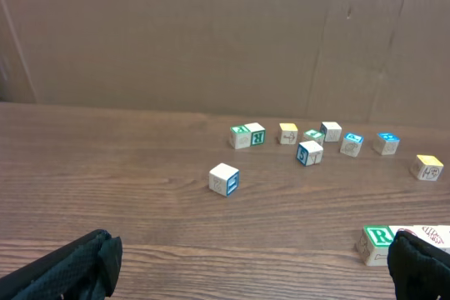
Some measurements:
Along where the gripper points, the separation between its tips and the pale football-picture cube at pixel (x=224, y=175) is twenty-four centimetres.
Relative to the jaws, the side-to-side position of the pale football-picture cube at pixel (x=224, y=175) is three centimetres to the left.
